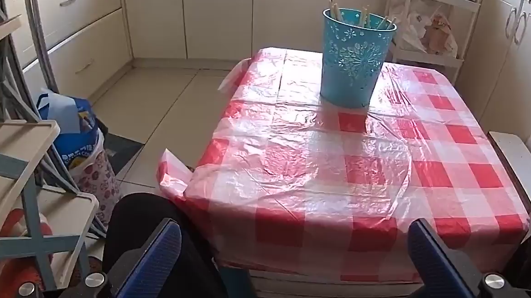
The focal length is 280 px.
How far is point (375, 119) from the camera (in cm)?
49.4
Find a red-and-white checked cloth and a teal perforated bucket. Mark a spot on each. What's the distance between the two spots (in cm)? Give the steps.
Red-and-white checked cloth: at (300, 184), depth ≈ 35.5 cm
Teal perforated bucket: at (353, 52), depth ≈ 43.8 cm
Gap across the image ≈ 22.1 cm
Depth gap = 43.8 - 35.5 = 8.3 cm
Distance = √(gap across the image² + depth gap²) = √(22.1² + 8.3²) = 23.6 cm
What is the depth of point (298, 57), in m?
0.666
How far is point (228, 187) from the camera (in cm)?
33.5
